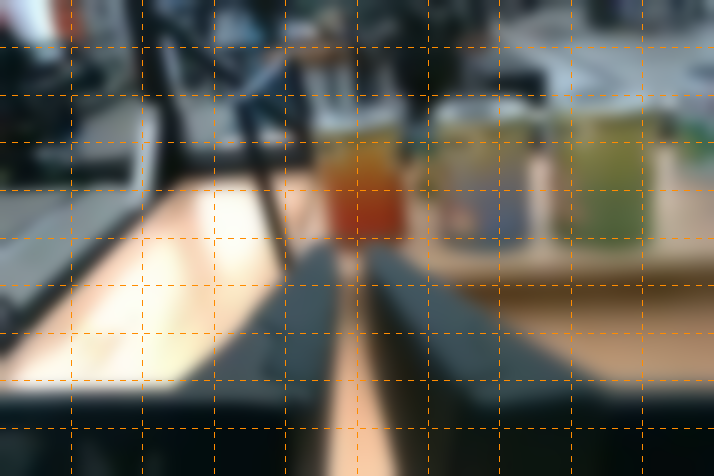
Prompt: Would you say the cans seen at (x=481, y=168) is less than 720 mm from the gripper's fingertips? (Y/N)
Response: Y.

